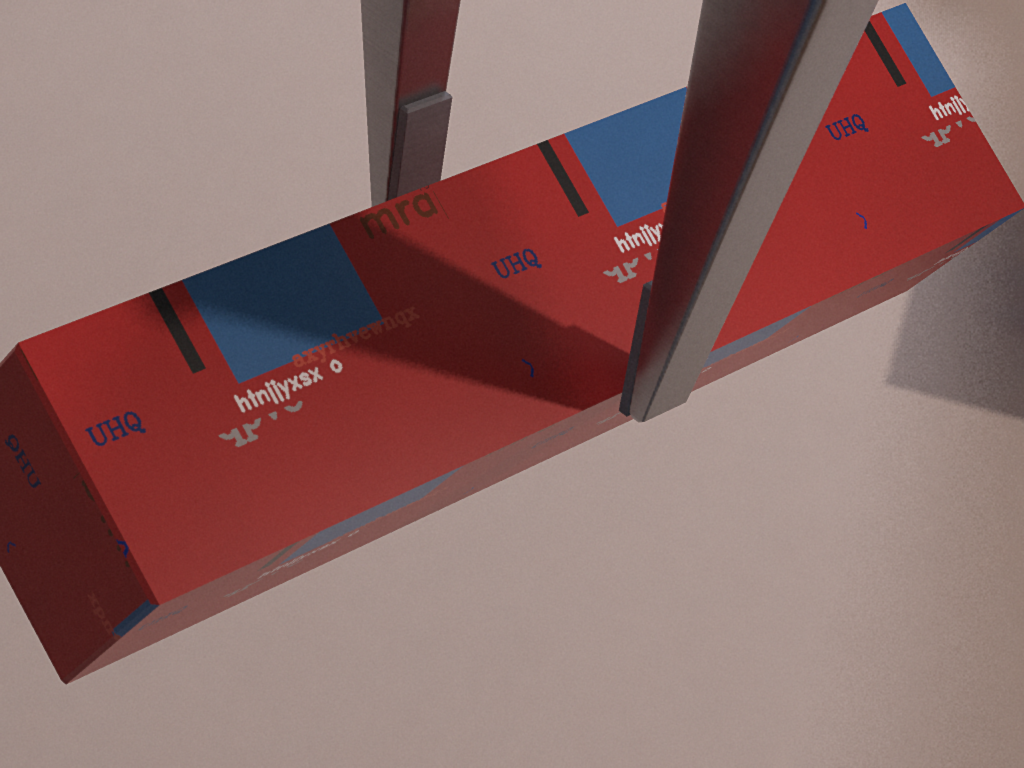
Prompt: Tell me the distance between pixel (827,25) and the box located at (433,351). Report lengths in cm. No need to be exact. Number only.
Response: 9

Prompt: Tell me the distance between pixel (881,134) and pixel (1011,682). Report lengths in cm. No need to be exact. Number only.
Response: 24

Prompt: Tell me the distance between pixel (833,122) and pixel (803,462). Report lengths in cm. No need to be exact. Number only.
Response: 24

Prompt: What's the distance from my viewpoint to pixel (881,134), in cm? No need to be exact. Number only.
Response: 55

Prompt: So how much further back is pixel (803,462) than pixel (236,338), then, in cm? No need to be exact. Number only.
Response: 31

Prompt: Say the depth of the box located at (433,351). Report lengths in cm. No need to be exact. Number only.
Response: 49

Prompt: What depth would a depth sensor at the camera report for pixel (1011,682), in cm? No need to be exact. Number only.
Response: 75

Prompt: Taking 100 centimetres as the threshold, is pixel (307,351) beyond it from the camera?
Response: no

